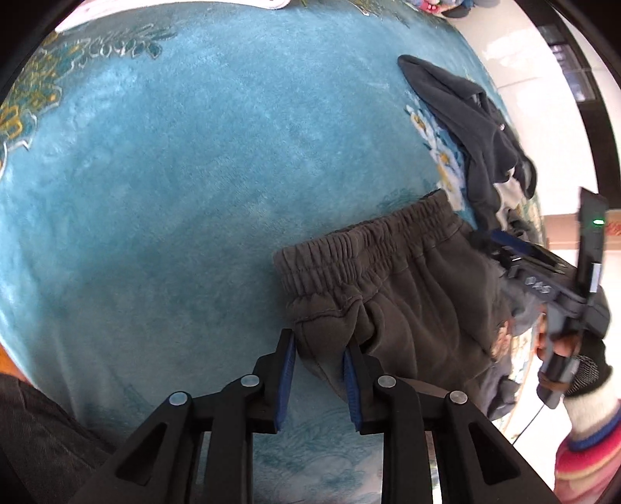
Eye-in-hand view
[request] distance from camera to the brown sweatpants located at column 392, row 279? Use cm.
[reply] around 17.5 centimeters
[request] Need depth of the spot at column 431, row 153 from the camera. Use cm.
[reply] around 25.3 centimeters
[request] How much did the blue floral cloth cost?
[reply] I can't tell its price from the photo.
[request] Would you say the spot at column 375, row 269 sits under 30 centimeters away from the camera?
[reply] yes
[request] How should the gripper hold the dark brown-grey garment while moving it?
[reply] Firmly, without yanking the fabric
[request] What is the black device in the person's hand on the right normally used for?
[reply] It is a gripper used for grasping and moving things.
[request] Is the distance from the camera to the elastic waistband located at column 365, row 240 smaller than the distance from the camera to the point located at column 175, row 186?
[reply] no
